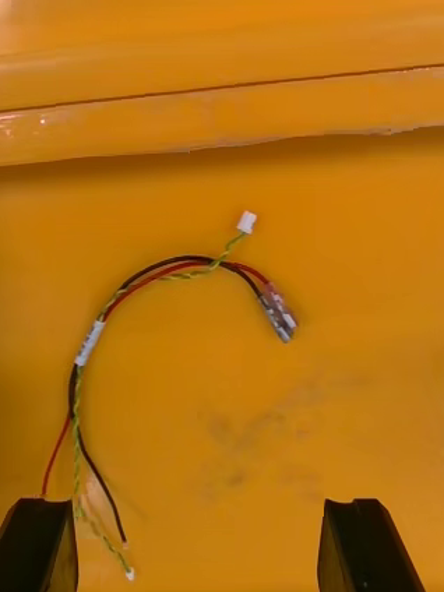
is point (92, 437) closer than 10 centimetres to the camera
no

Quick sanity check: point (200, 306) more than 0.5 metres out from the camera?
no

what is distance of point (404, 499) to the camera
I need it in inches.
~10.6 inches

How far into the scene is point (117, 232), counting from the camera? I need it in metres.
~0.230 metres

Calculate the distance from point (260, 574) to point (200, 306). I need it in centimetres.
~14.6 centimetres

